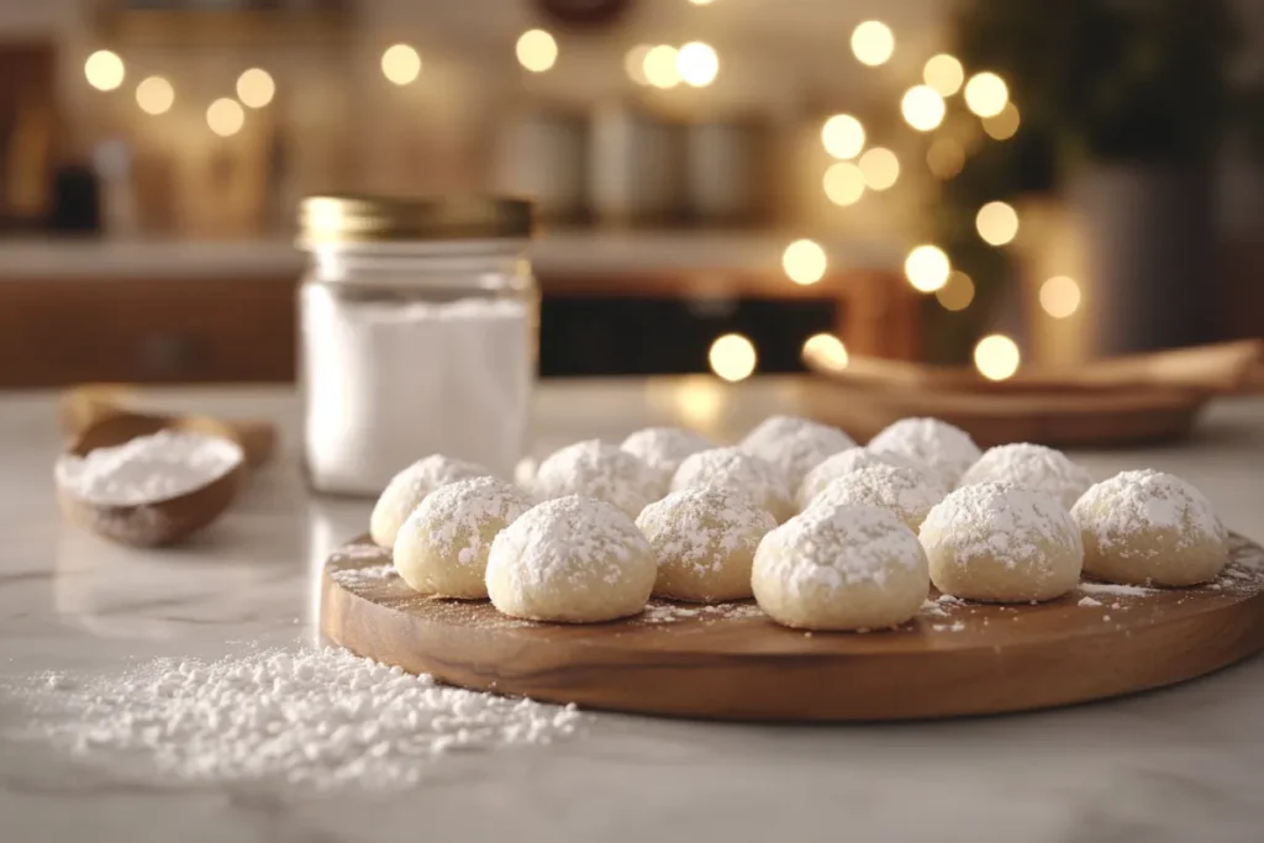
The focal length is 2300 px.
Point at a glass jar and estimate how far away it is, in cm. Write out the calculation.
Position in the image: (415, 335)
Opposite edges: (377, 491), (435, 201)
Size in pixels = √((435 − 377)² + (491 − 201)²) = 296 px
Actual size ≈ 10.4 cm
Depth = focal length × actual size / size in pixels = 2300 × 10.4 / 296 = 80.8 cm
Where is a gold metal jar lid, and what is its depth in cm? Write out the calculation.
Position in the image: (410, 217)
Opposite edges: (299, 220), (531, 217)
Size in pixels = √((531 − 299)² + (220 − 217)²) = 232 px
Actual size ≈ 8.0 cm
Depth = focal length × actual size / size in pixels = 2300 × 8.0 / 232 = 79.3 cm
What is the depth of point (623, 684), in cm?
56.3
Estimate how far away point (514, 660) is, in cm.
57.4
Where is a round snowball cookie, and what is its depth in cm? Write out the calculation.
Position in the image: (841, 570)
Opposite edges: (751, 572), (926, 569)
Size in pixels = √((926 − 751)² + (572 − 569)²) = 175 px
Actual size ≈ 4.4 cm
Depth = focal length × actual size / size in pixels = 2300 × 4.4 / 175 = 57.8 cm
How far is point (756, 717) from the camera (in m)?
0.56
